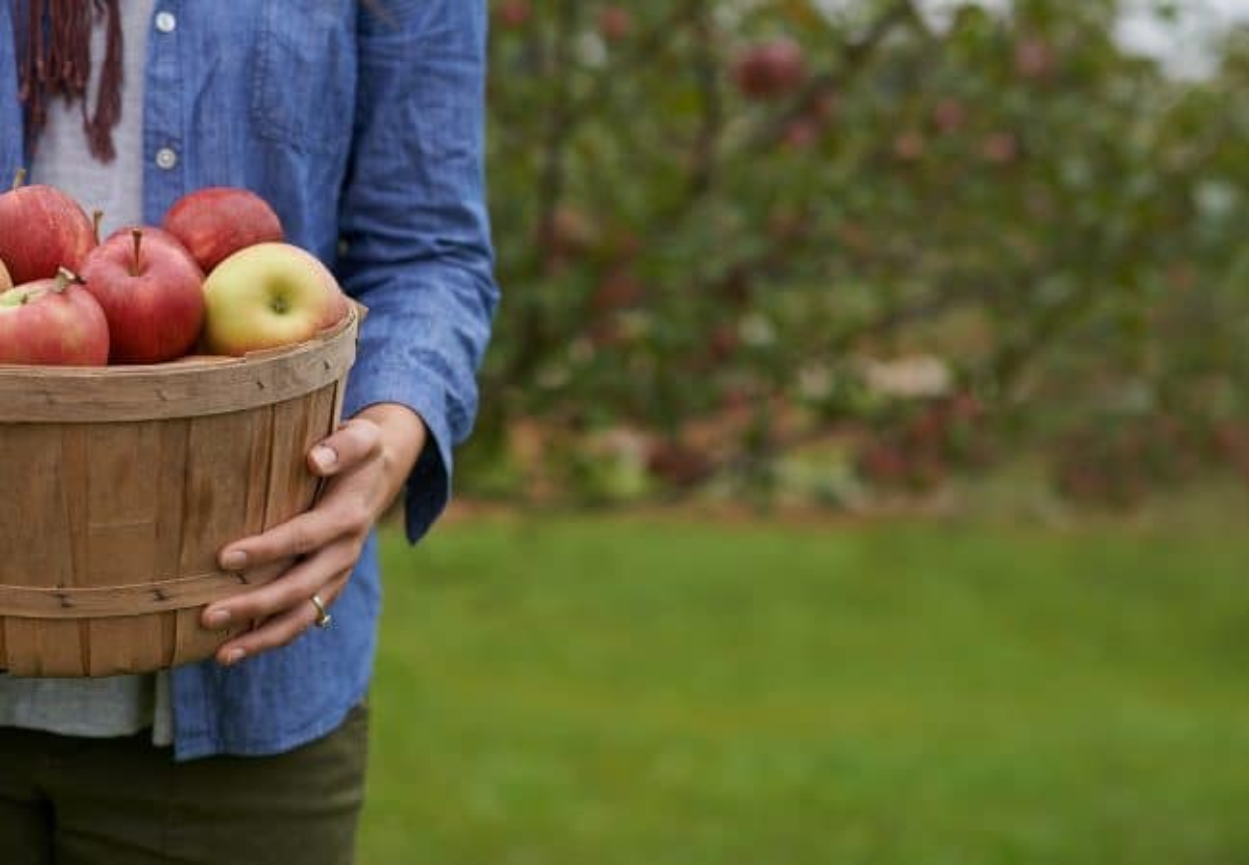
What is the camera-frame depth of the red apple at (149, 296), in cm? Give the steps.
Edges: (141, 228), (141, 364)
True size across the view ≈ 7.9 cm
Size in the image = 364 - 228 = 136 px
Focal length ≈ 3230 px
Distance = focal length * true size / size in the image = 3230 * 7.9 / 136 = 187.6 cm
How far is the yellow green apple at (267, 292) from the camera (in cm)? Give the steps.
Edges: (203, 298), (348, 299)
True size across the view ≈ 8.4 cm
Size in the image = sqrt((348 - 203)^2 + (299 - 298)^2) = 145 px
Distance = focal length * true size / size in the image = 3230 * 8.4 / 145 = 187.1 cm
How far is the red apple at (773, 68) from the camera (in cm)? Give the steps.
Edges: (733, 68), (804, 68)
True size across the view ≈ 7.6 cm
Size in the image = 804 - 733 = 71 px
Distance = focal length * true size / size in the image = 3230 * 7.6 / 71 = 345.7 cm
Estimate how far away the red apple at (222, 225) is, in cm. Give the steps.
Edges: (179, 242), (269, 203)
True size across the view ≈ 5.8 cm
Size in the image = sqrt((269 - 179)^2 + (242 - 203)^2) = 98 px
Distance = focal length * true size / size in the image = 3230 * 5.8 / 98 = 191.2 cm
